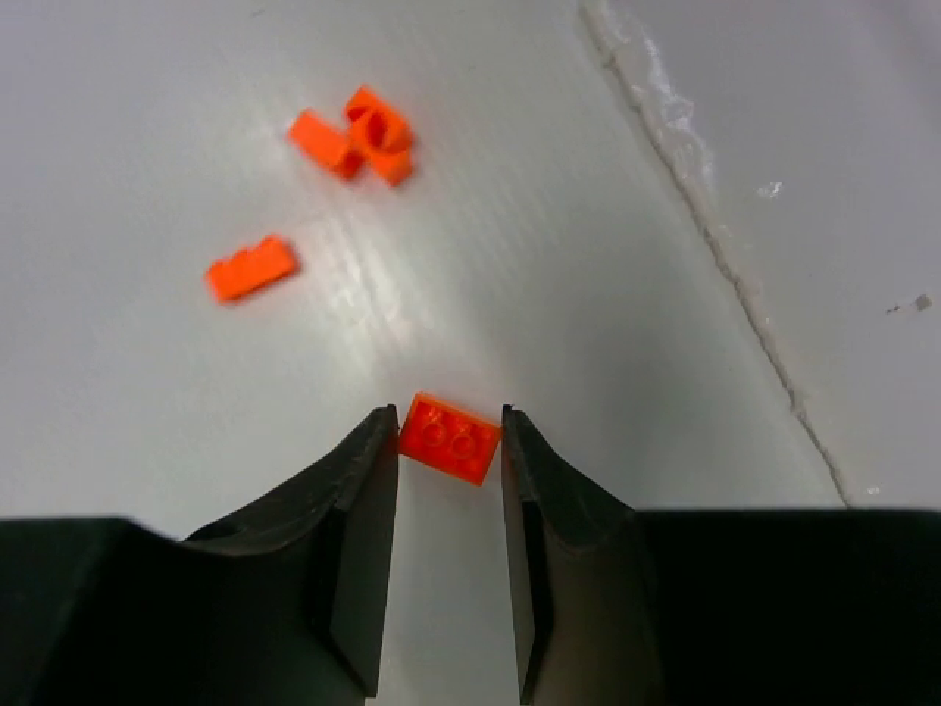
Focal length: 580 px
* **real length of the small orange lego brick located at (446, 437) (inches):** 1.0
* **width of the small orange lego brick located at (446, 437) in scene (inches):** 0.7
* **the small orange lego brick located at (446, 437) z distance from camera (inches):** 6.0
